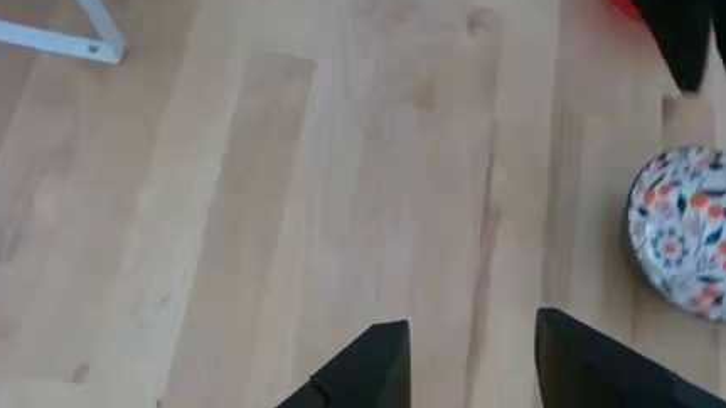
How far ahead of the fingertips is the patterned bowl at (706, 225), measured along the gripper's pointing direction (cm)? about 28.5 centimetres
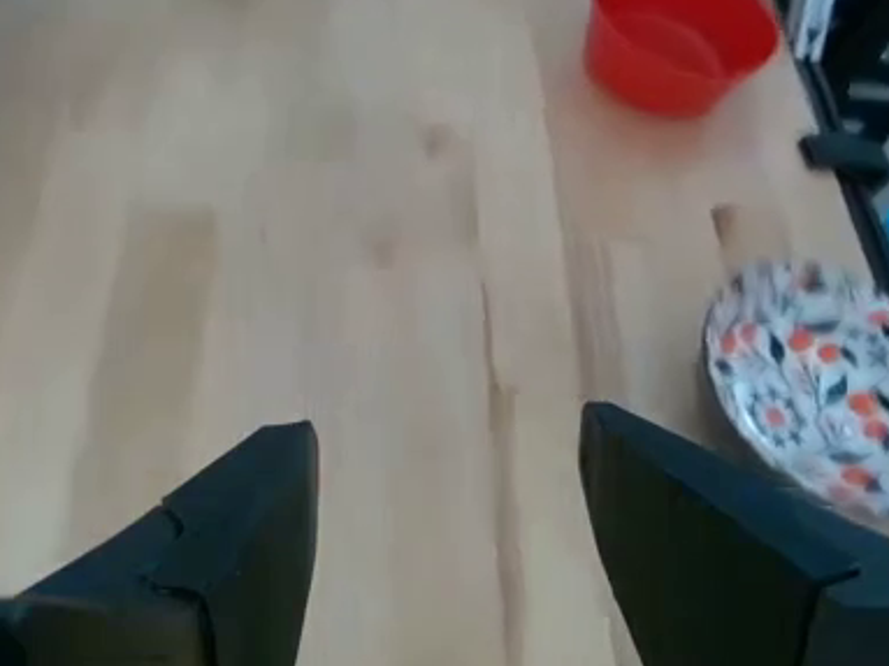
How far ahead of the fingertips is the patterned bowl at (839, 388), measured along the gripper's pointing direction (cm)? about 23.4 centimetres
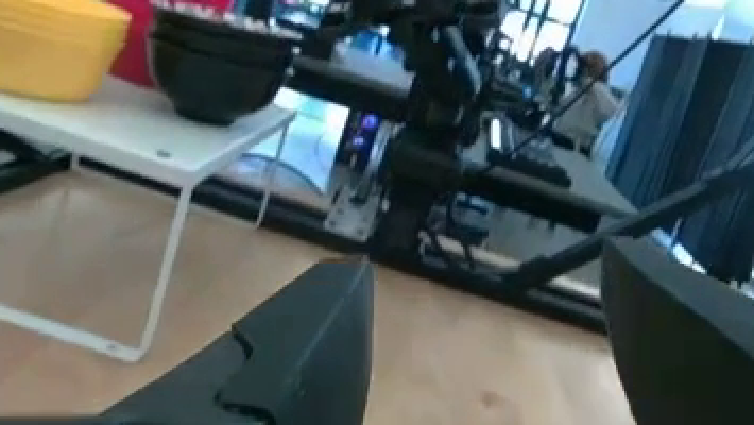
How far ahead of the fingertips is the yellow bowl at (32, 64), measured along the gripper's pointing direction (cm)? about 32.8 centimetres
